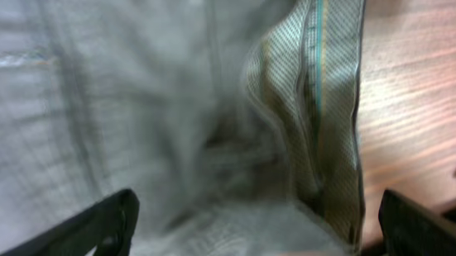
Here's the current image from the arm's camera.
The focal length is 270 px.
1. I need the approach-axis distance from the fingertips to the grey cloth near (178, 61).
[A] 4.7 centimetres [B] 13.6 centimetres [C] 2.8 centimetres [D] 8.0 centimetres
[D]
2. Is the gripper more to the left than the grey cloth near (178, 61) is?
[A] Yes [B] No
[B]
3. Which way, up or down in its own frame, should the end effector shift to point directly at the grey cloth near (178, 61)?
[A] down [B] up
[B]
